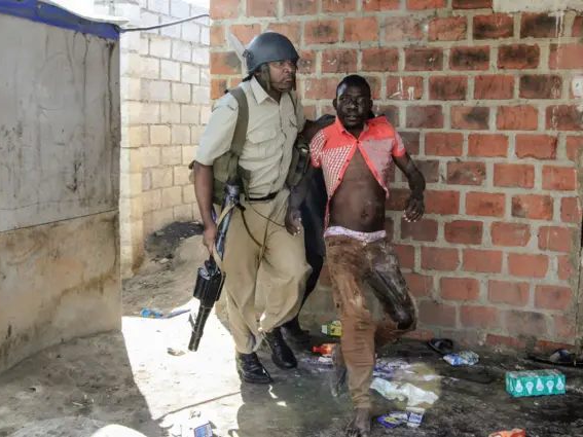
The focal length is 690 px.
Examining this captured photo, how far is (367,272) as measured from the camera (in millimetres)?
3478

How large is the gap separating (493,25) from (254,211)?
1864mm

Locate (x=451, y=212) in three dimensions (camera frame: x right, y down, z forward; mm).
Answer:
(1030, -40, 4397)

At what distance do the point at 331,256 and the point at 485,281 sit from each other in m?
1.37

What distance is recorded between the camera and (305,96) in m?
4.64

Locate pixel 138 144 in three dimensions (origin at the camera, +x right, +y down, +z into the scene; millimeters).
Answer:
(-1555, -752, 7008)

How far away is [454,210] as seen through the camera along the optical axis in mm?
4389

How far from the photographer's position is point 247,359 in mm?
3937

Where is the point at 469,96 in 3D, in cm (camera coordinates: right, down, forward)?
(111, -76, 427)

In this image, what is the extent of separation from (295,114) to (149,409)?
181cm

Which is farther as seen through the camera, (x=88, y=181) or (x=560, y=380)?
(x=88, y=181)

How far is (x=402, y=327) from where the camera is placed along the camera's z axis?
350cm

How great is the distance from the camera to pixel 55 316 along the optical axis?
4.26 metres

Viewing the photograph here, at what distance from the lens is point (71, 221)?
4.35 meters

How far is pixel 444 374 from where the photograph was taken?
4.00 meters

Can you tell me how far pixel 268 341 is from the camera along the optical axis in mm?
4140

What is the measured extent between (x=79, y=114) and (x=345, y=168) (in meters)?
1.83

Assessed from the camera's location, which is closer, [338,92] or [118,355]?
[338,92]

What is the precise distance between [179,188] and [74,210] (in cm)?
370

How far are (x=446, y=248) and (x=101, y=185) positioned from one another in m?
2.31
